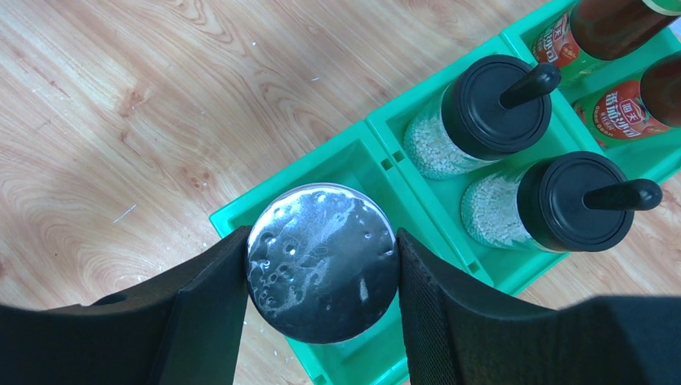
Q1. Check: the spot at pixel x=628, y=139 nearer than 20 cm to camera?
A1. no

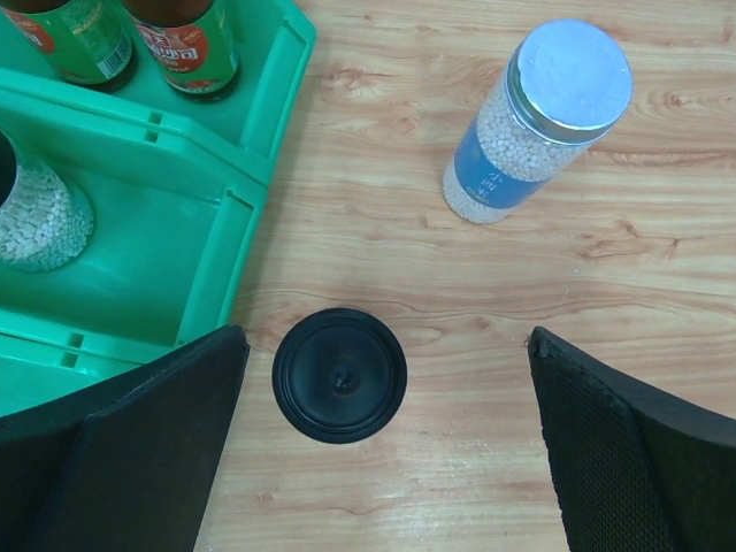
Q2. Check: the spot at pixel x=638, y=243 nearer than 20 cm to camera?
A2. no

